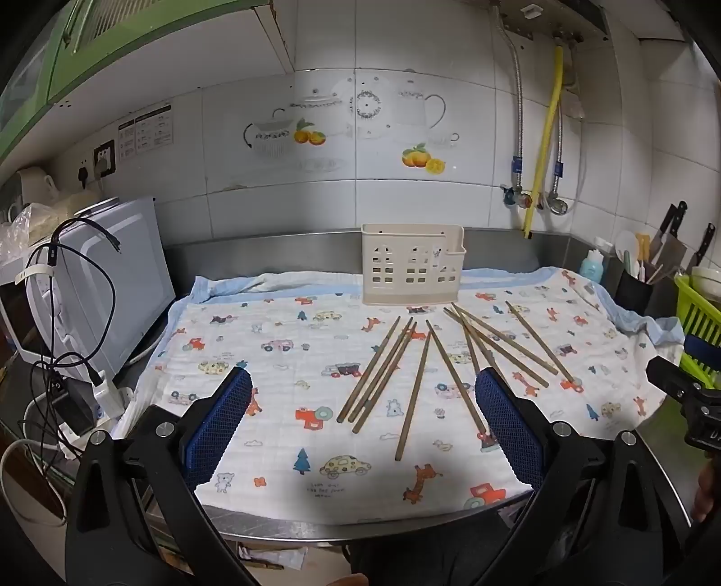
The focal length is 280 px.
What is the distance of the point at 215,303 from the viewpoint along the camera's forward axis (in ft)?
1.73

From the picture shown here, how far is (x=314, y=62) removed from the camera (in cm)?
41.8

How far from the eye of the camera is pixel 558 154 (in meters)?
0.52

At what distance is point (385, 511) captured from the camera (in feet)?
0.65

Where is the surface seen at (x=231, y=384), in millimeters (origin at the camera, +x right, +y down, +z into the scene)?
(-49, 34, 90)

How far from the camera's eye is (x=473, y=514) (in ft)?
0.61

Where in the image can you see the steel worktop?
[280, 525]

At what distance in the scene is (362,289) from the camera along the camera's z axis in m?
0.53

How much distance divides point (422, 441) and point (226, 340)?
1.131 feet

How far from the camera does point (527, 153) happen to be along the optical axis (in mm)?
550

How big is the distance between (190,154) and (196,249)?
0.22 meters

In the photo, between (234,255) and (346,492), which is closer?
(346,492)

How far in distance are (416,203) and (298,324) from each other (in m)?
0.36

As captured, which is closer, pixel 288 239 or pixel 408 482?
pixel 408 482

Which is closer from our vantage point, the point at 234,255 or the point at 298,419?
the point at 298,419

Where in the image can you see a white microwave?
(117, 279)

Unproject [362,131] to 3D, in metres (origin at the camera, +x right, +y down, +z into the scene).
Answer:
(-0.001, -0.330, 0.506)

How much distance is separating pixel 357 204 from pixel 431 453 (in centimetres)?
49.3
